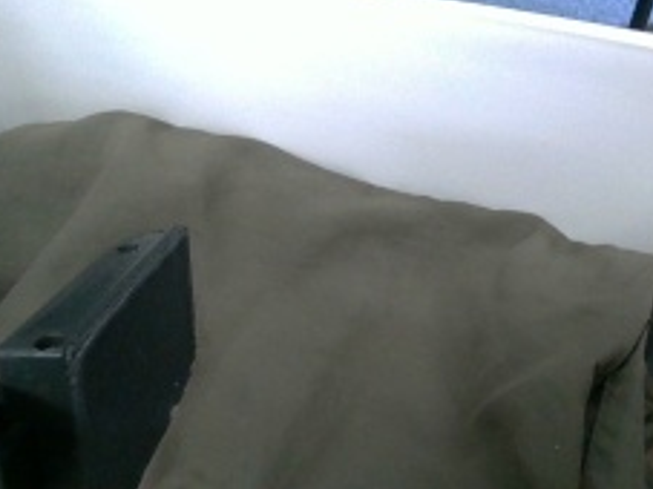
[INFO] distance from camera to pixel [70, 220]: 20 centimeters
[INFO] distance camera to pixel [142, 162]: 21 centimeters
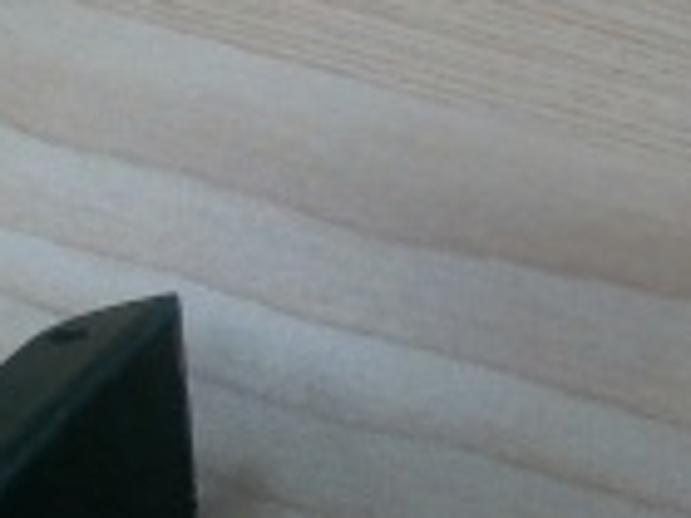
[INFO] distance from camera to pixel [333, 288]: 12 centimeters
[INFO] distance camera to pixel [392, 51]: 13 centimeters
